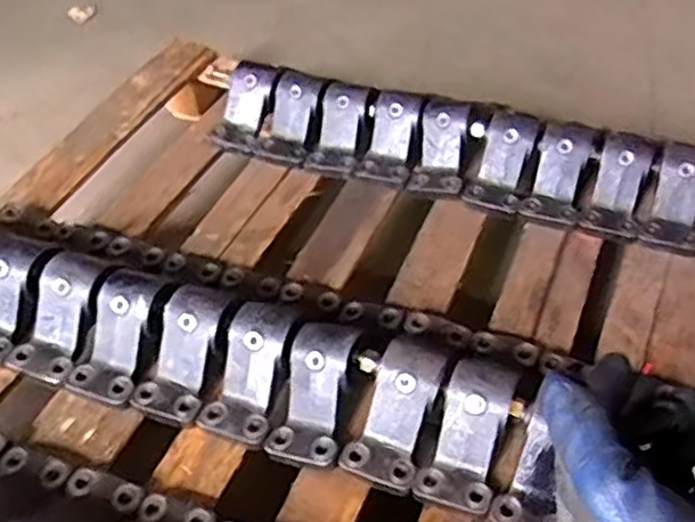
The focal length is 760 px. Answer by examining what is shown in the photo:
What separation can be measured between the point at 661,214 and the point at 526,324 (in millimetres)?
287

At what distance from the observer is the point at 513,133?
3.509 feet

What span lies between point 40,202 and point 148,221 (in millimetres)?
148

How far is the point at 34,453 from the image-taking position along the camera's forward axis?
2.750 feet

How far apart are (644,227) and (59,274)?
0.753 metres

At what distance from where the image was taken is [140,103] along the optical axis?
1.280 m

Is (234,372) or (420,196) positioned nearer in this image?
(234,372)

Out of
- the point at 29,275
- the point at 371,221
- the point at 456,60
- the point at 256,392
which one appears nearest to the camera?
the point at 256,392

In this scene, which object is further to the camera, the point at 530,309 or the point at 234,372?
the point at 530,309

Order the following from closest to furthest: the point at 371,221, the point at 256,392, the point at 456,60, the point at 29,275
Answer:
1. the point at 256,392
2. the point at 29,275
3. the point at 371,221
4. the point at 456,60

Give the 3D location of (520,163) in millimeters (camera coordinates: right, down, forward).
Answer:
(247, -139, 1064)

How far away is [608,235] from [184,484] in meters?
0.634

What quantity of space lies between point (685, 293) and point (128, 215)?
78.0cm

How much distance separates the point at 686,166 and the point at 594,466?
2.687 ft

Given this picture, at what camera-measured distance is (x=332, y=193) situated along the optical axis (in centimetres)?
115.5

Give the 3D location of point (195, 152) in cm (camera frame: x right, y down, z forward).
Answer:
(-22.9, -16.5, 120.1)

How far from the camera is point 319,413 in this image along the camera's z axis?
2.699ft

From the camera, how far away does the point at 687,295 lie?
95.7cm

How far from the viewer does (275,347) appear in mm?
846

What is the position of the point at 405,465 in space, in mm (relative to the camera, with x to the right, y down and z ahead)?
(61, 216, 788)

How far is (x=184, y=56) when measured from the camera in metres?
1.370

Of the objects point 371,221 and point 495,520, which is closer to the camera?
point 495,520

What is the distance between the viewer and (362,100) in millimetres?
1149
